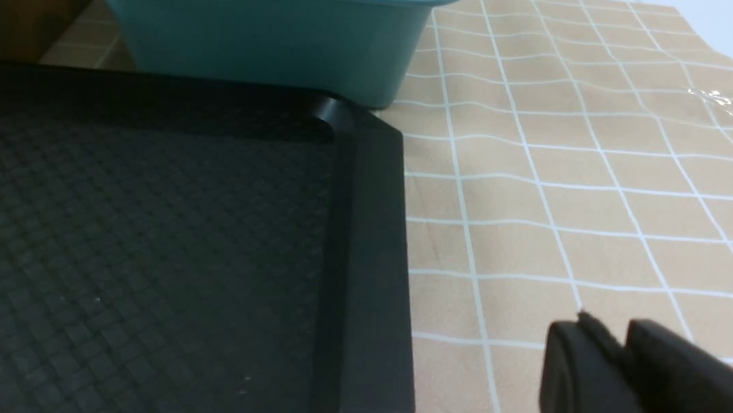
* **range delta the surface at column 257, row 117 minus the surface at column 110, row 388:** 15.3 centimetres
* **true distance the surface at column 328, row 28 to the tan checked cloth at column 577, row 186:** 17.6 centimetres
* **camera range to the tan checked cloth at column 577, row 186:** 37.3 centimetres
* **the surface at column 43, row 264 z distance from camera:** 29.0 centimetres
